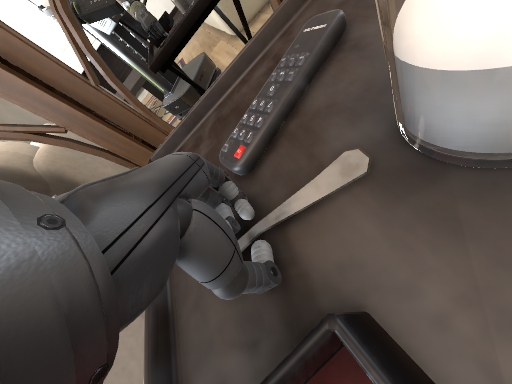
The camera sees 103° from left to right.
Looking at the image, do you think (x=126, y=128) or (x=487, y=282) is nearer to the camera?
(x=487, y=282)

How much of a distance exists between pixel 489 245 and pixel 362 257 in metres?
0.05

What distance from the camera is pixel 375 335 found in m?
0.07

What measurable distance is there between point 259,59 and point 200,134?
0.13 meters

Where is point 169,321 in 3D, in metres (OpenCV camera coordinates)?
(-0.071, 0.107, 0.168)

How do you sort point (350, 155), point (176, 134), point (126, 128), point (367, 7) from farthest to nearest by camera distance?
1. point (126, 128)
2. point (176, 134)
3. point (367, 7)
4. point (350, 155)

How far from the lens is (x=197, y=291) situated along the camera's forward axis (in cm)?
16.8

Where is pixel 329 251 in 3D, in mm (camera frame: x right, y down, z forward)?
(42, 34, 117)

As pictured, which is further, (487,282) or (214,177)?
(214,177)

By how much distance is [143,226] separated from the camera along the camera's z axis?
2.24 inches

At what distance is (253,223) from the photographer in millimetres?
161

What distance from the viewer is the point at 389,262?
9.8cm

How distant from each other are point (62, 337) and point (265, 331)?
0.12 m

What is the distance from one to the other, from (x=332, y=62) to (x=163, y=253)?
0.20 metres

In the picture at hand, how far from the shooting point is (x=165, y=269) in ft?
0.21

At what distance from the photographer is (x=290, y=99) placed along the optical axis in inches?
6.95

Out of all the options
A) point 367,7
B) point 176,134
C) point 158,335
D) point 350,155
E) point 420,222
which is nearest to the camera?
point 420,222

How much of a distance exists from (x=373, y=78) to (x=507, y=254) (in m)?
0.13

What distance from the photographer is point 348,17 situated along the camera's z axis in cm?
19.2

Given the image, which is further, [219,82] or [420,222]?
[219,82]

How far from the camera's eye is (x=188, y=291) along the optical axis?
17.4 centimetres

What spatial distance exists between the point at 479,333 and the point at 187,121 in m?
0.32

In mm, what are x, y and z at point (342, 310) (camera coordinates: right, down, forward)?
(43, 60, 102)
